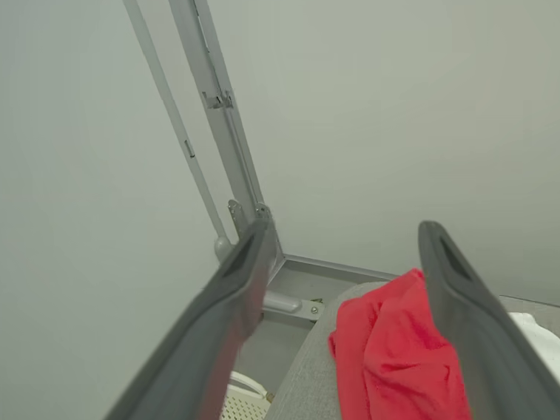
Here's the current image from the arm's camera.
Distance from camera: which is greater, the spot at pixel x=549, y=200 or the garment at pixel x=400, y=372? the spot at pixel x=549, y=200
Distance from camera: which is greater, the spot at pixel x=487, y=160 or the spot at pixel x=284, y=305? the spot at pixel x=284, y=305
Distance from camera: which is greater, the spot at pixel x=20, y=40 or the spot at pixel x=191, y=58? the spot at pixel x=191, y=58
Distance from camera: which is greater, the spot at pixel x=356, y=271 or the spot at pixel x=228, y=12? the spot at pixel x=356, y=271
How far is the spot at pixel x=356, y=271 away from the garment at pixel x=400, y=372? roughly 20.3 inches
